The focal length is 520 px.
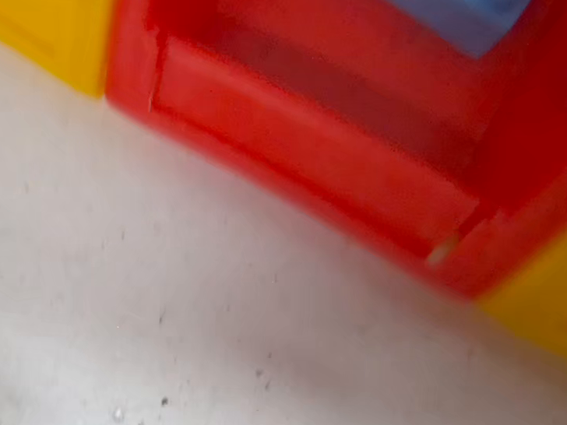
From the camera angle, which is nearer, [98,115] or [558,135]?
[558,135]

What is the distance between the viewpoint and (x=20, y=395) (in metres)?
0.168

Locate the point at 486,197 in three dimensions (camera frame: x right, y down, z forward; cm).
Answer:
(4.8, -0.2, 14.8)

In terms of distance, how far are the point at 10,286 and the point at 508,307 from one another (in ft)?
0.518

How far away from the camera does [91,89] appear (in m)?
0.153

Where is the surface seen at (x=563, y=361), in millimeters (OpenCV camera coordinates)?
(88, 47, 191)

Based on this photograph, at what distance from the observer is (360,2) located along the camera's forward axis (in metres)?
0.195

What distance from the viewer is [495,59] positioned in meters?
0.197

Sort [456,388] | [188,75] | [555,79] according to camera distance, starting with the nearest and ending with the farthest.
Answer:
[188,75] < [555,79] < [456,388]

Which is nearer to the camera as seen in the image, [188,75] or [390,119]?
[188,75]

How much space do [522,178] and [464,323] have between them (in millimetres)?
58

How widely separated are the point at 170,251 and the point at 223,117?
0.178ft

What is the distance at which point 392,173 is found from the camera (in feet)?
0.481

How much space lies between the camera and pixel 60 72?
0.504 feet

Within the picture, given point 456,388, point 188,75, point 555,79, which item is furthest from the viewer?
point 456,388

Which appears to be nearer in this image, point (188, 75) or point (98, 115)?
point (188, 75)

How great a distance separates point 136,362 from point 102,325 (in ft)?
0.057

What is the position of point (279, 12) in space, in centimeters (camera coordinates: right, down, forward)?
(-0.4, -6.3, 19.1)

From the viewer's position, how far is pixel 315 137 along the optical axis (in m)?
0.146

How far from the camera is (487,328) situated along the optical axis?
19.0 centimetres

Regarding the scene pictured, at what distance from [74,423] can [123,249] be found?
0.201 feet

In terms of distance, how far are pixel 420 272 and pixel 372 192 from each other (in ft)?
0.085

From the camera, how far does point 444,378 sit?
18.6 cm
